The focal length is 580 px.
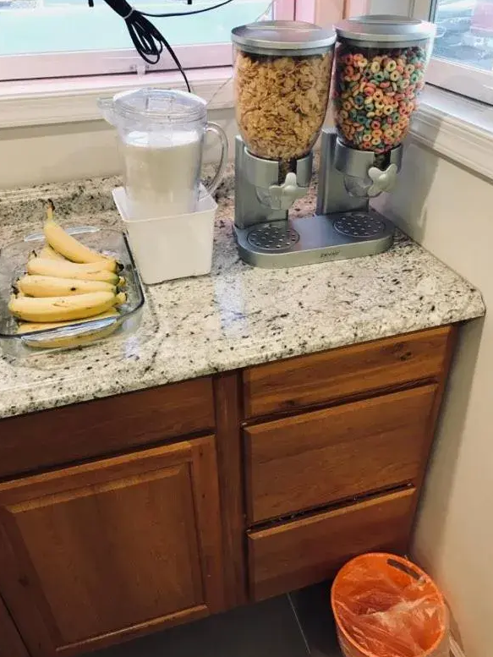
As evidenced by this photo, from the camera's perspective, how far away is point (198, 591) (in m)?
1.21

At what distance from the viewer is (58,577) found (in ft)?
3.51

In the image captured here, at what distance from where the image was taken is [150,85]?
1252 mm

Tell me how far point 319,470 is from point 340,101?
674mm

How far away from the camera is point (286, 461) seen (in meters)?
1.08

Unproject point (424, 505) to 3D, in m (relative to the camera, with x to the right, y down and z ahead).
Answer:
(0.41, 0.40, 1.33)

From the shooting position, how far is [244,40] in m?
0.90

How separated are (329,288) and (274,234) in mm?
179

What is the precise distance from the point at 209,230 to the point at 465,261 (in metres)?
0.46

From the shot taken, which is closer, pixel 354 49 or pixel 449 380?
pixel 354 49

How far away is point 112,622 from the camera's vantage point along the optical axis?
1.18 metres

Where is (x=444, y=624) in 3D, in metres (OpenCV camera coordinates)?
(0.41, 0.62, 1.21)

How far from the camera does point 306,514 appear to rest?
119 centimetres

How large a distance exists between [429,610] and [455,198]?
0.87 metres

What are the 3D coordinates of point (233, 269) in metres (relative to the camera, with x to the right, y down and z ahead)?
(-0.02, -0.11, 1.10)

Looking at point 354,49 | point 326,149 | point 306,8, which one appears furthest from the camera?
point 306,8

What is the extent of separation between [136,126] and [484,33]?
0.66 meters

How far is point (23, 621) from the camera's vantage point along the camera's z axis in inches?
43.2

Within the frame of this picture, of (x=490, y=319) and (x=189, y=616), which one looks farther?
(x=189, y=616)

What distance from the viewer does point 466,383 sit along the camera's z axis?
1092 millimetres

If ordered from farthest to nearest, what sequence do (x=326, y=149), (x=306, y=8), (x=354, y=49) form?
1. (x=306, y=8)
2. (x=326, y=149)
3. (x=354, y=49)

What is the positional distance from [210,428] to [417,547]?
71 cm

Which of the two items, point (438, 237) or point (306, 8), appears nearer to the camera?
point (438, 237)
